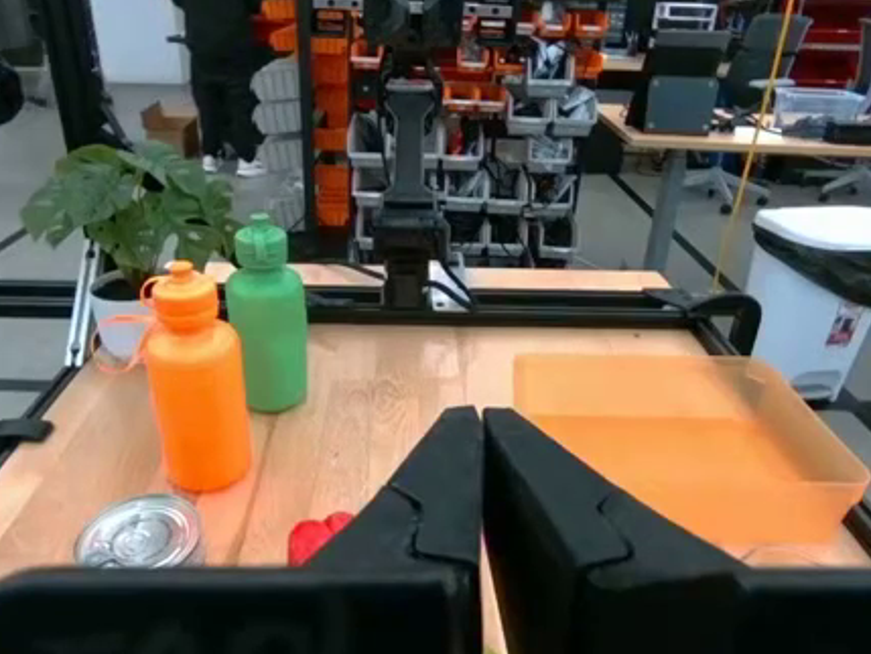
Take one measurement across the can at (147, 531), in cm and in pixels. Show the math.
True size ≈ 8.1 cm
Edges: (84, 531), (199, 531)
Apparent size = 199 − 84 = 115 px
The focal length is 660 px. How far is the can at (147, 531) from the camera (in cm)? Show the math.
Distance = focal length × true size ÷ apparent size = 660 × 8.1 ÷ 115 = 46.5 cm
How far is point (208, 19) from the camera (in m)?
2.75
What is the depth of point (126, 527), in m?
0.47
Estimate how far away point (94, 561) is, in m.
0.44
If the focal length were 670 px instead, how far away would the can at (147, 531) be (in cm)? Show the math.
Distance = focal length × true size ÷ apparent size = 670 × 8.1 ÷ 115 = 47.2 cm
